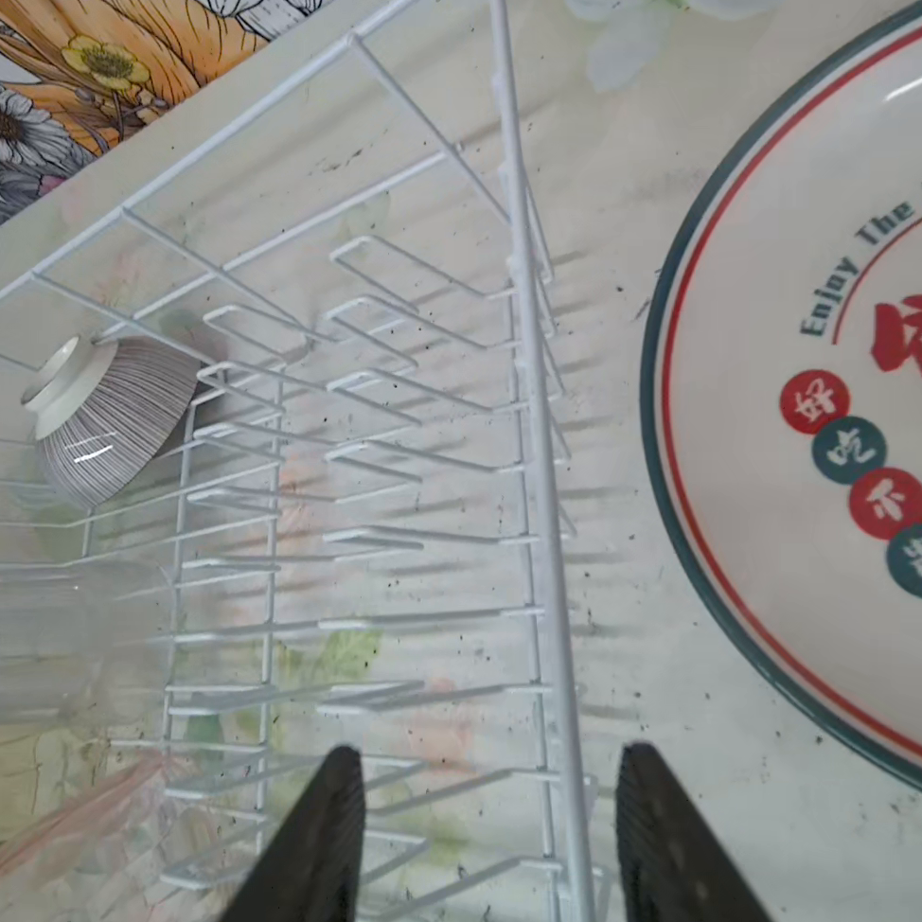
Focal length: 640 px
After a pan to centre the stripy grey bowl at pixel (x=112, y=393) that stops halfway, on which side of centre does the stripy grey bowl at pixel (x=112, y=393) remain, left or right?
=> Left.
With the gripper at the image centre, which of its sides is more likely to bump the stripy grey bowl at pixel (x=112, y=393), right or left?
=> Left.
